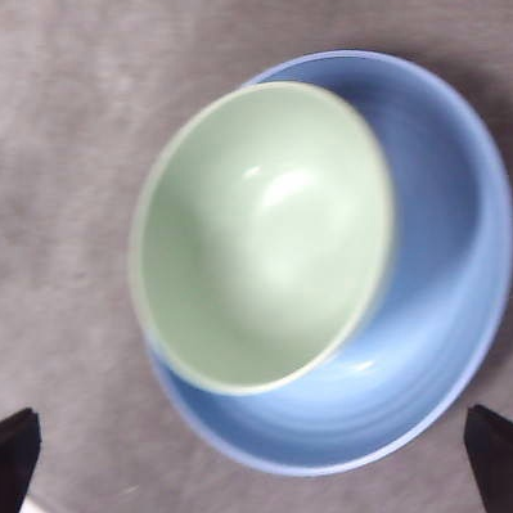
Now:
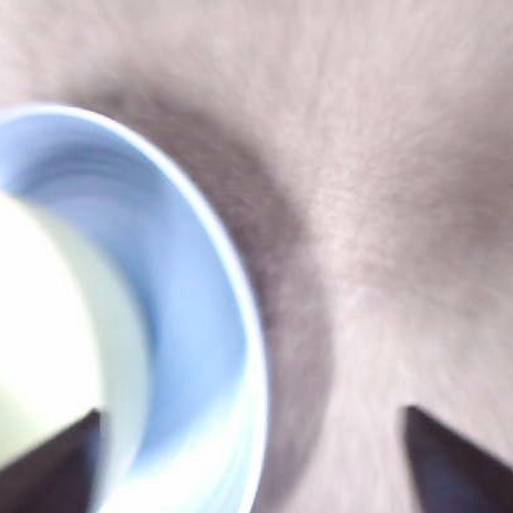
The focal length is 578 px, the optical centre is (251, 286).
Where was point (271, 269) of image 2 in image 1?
hidden
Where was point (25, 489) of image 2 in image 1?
on the gripper
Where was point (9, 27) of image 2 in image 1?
[157, 0]
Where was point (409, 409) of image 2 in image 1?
on the gripper
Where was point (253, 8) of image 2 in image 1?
out of view
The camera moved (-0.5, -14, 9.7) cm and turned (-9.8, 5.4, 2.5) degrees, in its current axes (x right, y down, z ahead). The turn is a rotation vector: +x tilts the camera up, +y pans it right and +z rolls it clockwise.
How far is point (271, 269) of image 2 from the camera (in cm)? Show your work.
Same point in image 1: hidden, so can't triangulate
Estimated depth ≈ 19.2 cm
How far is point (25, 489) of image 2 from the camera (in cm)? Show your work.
Same point in image 1: it moves with the camera, so can't triangulate
Estimated depth ≈ 8.8 cm
